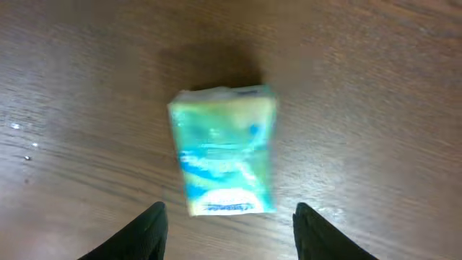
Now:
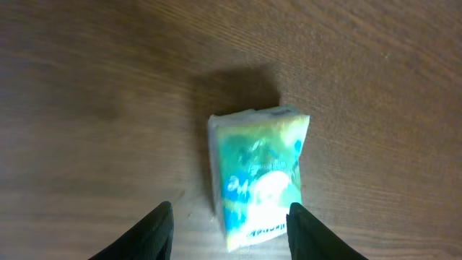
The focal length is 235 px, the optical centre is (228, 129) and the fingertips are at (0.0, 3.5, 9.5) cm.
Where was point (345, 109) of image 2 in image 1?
[349, 94]
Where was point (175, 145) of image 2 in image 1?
[154, 113]
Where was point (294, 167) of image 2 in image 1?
[252, 149]
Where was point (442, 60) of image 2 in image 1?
out of view
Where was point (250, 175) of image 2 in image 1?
[207, 152]
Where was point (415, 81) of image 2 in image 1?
out of view
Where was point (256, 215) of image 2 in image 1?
[215, 189]
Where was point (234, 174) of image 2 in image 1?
[192, 149]
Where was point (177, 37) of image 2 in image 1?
[146, 12]
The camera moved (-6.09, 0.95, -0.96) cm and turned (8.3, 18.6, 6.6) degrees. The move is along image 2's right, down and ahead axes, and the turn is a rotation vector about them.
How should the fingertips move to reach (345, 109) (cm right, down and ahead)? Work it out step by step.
In image 1: (349, 94)
Lens distortion: small
Without the rotation = (349, 94) rotated by (-8.3, -18.6, -6.6) degrees = (261, 122)
Disparity in x = 261 - 345 = -84 px
Pixels from centre = 261 - 228 = 33 px
Depth = (focal length * move right - pixels from centre * move ahead) / disparity = (235 * (-6.09) - 33 * (-0.96)) / (-84) = (-1431.15 - (-31.68)) / (-84) = -1399.47 / (-84) = 16.7 cm
Right of the camera = (x - centre x) * depth / focal length = (345 - 228) * 16.7 / 235 = 8.3 cm
Down from the camera = (y - centre y) * depth / focal length = (109 - 129) * 16.7 / 235 = -1.4 cm
Offset = (right, down, depth) - fingertips = (8.3, -1.4, 16.7) - (0.0, 3.5, 9.5) = (8.3, -4.9, 7.2) cm
If I closed now, would that point be between the fingertips? no
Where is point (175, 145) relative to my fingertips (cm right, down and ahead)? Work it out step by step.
In image 1: (154, 113)
Lens distortion: small
Without the rotation = (154, 113) rotated by (-8.3, -18.6, -6.6) degrees = (57, 163)
Disparity in x = 57 - 175 = -118 px
Pixels from centre = 57 - 228 = -171 px
Depth = (focal length * move right - pixels from centre * move ahead) / disparity = (235 * (-6.09) - (-171) * (-0.96)) / (-118) = (-1431.15 - 164.16) / (-118) = -1595.31 / (-118) = 13.5 cm
Right of the camera = (x - centre x) * depth / focal length = (175 - 228) * 13.5 / 235 = -3.0 cm
Down from the camera = (y - centre y) * depth / focal length = (145 - 129) * 13.5 / 235 = 0.9 cm
Offset = (right, down, depth) - fingertips = (-3.0, 0.9, 13.5) - (0.0, 3.5, 9.5) = (-3.0, -2.6, 4.0) cm
If I closed now, would that point be between the fingertips? no
